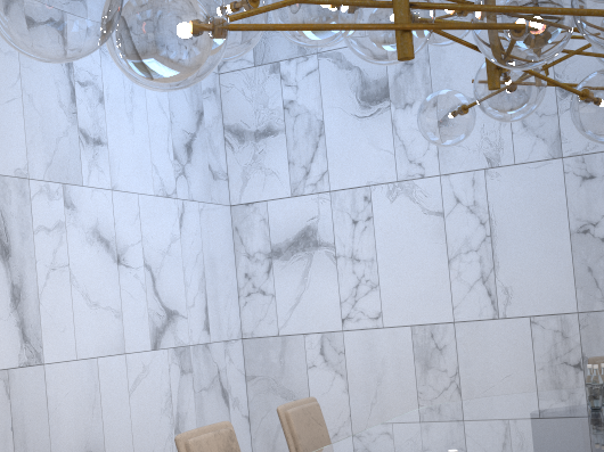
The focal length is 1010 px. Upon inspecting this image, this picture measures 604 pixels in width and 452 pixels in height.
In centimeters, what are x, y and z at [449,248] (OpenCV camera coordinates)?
(124, 20, 865)

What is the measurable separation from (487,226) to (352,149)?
137cm

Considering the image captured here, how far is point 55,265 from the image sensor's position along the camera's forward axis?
6850 mm

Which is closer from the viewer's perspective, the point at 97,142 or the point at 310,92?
the point at 97,142

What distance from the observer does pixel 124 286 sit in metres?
7.63

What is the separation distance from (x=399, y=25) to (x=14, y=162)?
15.0 ft

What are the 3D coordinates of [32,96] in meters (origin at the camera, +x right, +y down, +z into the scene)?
(-1.84, -0.89, 6.86)

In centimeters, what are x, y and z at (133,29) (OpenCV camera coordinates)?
(-36, -42, 218)

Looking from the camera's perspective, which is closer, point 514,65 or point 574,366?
point 514,65

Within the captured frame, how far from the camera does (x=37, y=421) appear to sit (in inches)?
254

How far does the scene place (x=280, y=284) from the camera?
30.3 ft

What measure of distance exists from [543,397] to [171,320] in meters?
3.40

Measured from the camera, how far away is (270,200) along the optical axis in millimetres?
9313

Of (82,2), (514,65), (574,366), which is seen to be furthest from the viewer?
(574,366)

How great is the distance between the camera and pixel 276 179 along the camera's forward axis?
9.30m

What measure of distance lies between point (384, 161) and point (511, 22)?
6096 mm

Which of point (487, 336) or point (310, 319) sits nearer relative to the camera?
point (487, 336)

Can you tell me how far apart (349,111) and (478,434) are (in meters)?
4.95

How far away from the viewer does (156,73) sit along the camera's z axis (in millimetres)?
2227

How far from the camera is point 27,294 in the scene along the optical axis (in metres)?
6.54

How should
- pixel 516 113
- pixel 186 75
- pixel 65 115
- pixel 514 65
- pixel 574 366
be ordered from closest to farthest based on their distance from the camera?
pixel 186 75 < pixel 514 65 < pixel 516 113 < pixel 65 115 < pixel 574 366

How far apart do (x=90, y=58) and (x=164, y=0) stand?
18.4ft

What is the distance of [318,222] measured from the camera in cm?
912
